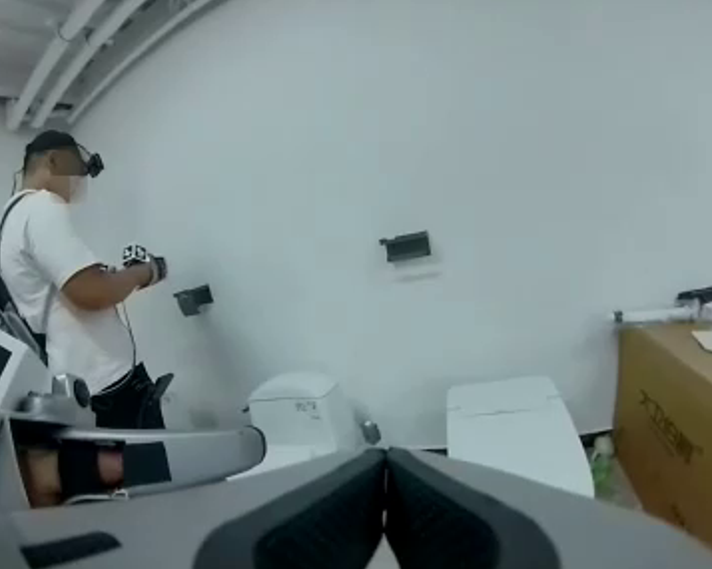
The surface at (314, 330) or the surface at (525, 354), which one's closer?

The surface at (525, 354)

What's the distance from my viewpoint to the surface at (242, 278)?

Around 141.4 cm

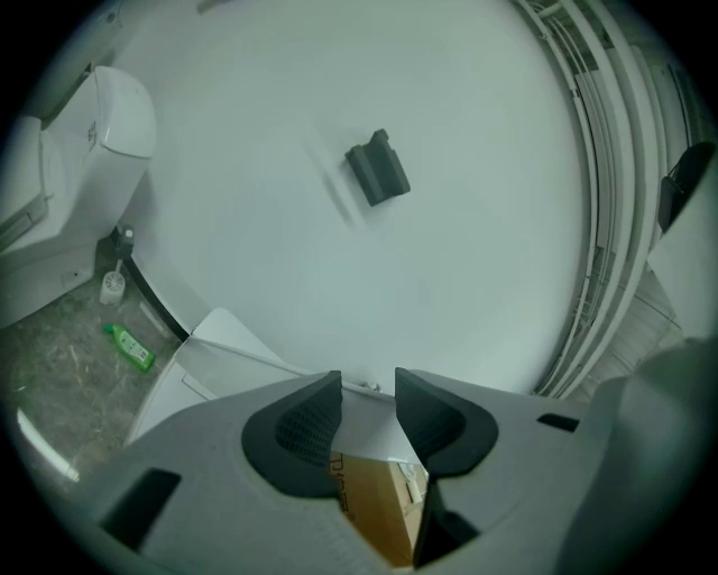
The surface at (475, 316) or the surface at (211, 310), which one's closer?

The surface at (211, 310)

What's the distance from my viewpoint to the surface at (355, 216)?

Around 47.5 cm

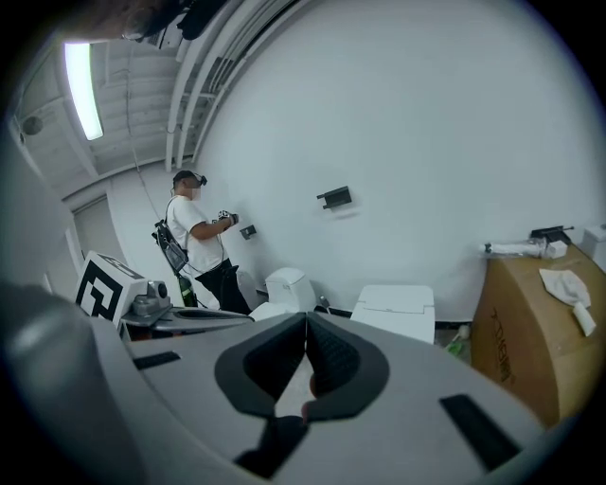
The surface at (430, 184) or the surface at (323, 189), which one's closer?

The surface at (430, 184)

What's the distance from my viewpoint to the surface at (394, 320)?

Around 54.8 cm

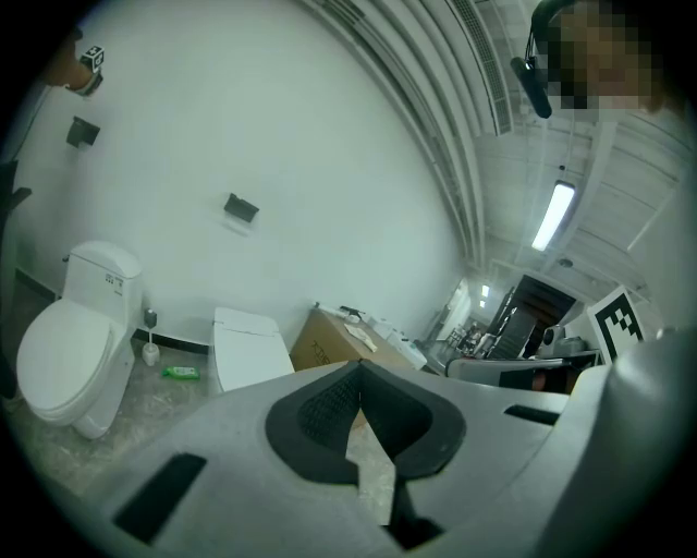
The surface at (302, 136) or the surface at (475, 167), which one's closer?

The surface at (302, 136)

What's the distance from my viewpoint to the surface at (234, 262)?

Around 86.1 cm

